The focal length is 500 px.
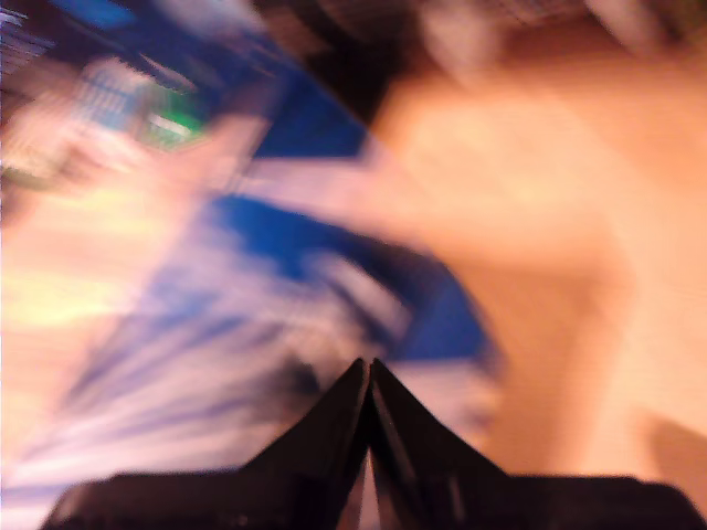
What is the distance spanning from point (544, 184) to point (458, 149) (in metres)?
0.088

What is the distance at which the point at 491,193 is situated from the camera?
390 millimetres

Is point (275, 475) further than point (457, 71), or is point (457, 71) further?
point (457, 71)

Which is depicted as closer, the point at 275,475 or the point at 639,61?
the point at 275,475

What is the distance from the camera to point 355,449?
0.327ft

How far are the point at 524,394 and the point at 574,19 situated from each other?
0.353 meters

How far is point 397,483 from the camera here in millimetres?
87

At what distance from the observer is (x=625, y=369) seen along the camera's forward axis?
0.917ft

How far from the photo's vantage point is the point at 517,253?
35.0 centimetres

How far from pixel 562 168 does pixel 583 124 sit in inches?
1.75

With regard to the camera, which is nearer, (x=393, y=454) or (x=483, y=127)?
(x=393, y=454)

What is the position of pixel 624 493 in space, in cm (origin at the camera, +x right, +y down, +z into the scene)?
(2.9, 2.5, 5.4)

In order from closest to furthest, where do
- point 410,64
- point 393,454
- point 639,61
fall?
point 393,454
point 639,61
point 410,64

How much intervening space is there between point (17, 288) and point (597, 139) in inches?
25.80

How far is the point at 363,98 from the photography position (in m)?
0.525

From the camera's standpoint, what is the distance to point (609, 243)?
0.325 meters

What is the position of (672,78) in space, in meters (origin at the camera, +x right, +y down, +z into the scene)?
(0.232, -0.138, 0.374)

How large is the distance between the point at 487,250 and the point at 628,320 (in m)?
0.103

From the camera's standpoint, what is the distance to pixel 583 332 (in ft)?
0.986

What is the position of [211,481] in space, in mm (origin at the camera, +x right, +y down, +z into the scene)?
(-17, 24, 56)

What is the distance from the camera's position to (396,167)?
0.455 meters

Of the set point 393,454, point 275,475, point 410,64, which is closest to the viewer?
point 275,475

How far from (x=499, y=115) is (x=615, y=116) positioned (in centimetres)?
9.2
